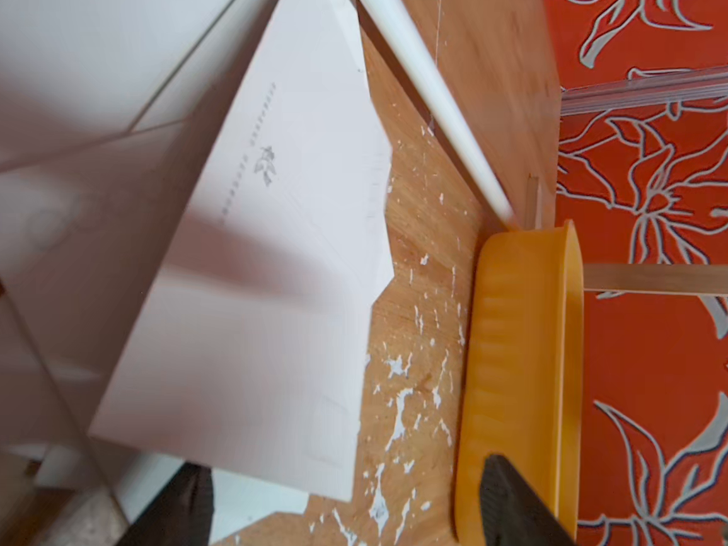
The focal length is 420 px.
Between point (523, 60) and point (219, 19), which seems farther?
point (523, 60)

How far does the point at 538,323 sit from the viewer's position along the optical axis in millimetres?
292

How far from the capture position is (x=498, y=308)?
0.311 metres

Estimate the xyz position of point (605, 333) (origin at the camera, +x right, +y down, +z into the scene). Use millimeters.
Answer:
(406, 93, 742)

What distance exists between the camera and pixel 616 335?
734mm

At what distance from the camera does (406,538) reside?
24.0 centimetres

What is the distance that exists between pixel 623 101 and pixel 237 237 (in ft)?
2.931

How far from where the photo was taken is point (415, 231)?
236 mm

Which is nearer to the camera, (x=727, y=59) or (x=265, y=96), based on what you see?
(x=265, y=96)

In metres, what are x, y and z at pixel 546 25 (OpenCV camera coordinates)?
(0.263, -0.337, 0.598)

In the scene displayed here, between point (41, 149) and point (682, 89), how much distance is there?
0.942 meters

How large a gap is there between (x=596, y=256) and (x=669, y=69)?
32.6 cm

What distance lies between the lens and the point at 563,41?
69.4 centimetres

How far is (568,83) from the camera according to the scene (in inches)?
31.07

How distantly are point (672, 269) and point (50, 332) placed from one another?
1.654 ft

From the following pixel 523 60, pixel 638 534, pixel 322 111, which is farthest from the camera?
pixel 638 534

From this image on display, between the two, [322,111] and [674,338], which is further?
[674,338]

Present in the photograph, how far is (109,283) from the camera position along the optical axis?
0.093 m

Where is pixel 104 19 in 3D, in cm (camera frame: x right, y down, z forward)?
(-5.7, -5.2, 8.7)

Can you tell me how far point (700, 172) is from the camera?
717 millimetres

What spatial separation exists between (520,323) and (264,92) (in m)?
0.239

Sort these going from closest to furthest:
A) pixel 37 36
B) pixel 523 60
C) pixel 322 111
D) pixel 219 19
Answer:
1. pixel 37 36
2. pixel 219 19
3. pixel 322 111
4. pixel 523 60

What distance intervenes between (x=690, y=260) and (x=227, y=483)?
811 mm
